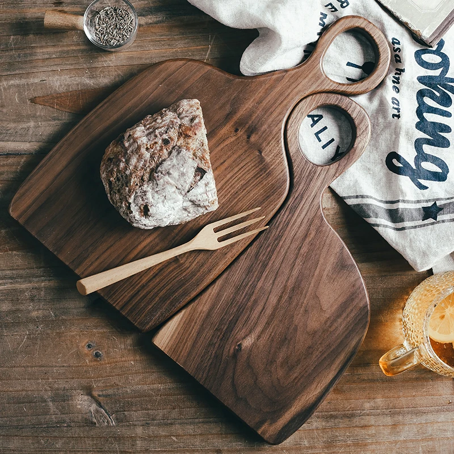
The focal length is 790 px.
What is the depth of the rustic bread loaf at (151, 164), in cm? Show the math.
Opposite edges: (146, 116), (170, 226)
Real size ≈ 10.4 cm
Size in pixels = sqrt((170 - 146)^2 + (226 - 116)^2) = 113 px
Depth = focal length * real size / size in pixels = 790 * 10.4 / 113 = 72.7 cm
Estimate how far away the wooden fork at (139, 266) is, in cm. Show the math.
Opposite edges: (76, 287), (264, 218)
Real size ≈ 19.3 cm
Size in pixels = sqrt((264 - 76)^2 + (287 - 218)^2) = 200 px
Depth = focal length * real size / size in pixels = 790 * 19.3 / 200 = 76.2 cm
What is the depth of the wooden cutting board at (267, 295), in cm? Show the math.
Opposite edges: (368, 117), (203, 386)
Real size ≈ 30.9 cm
Size in pixels = sqrt((368 - 203)^2 + (386 - 117)^2) = 316 px
Depth = focal length * real size / size in pixels = 790 * 30.9 / 316 = 77.2 cm
